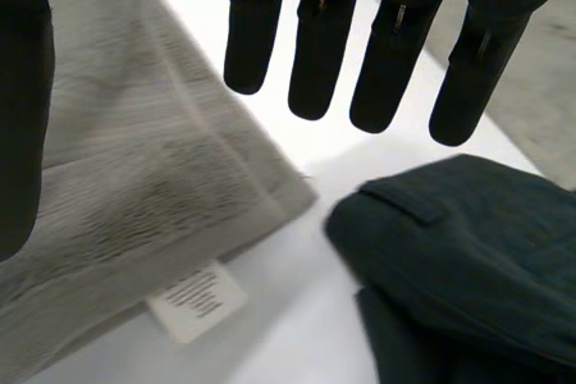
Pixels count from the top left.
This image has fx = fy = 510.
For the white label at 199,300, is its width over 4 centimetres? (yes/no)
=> No.
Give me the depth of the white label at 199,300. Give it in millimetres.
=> 238 millimetres.
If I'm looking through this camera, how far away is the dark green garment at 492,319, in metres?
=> 0.22 metres.
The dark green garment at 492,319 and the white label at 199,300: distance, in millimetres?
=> 131 millimetres.
